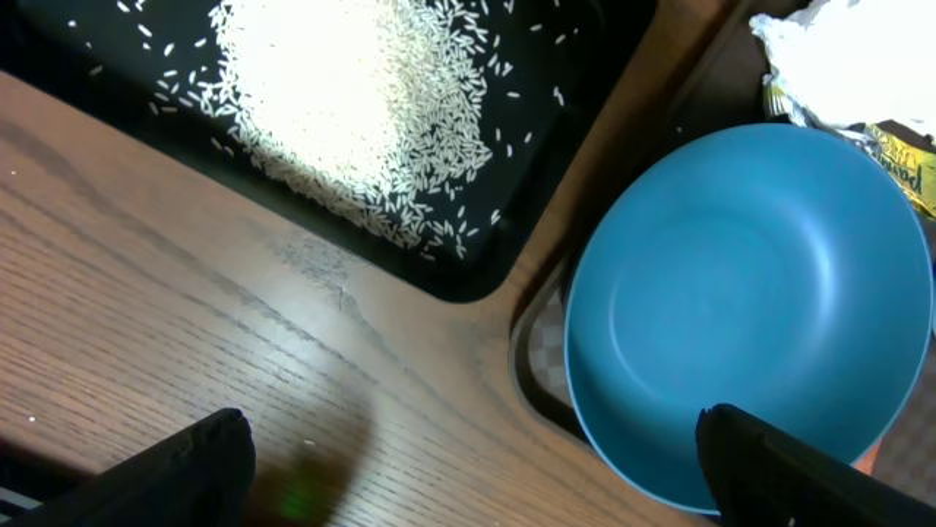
- Seen from the wrist camera, is moving the dark-blue bowl at (752, 297) toward the black tray at (47, 56) a move to the right or to the left?
= left
- To head to the black tray at (47, 56), should the dark-blue bowl at (752, 297) move down or up in the image?
= up
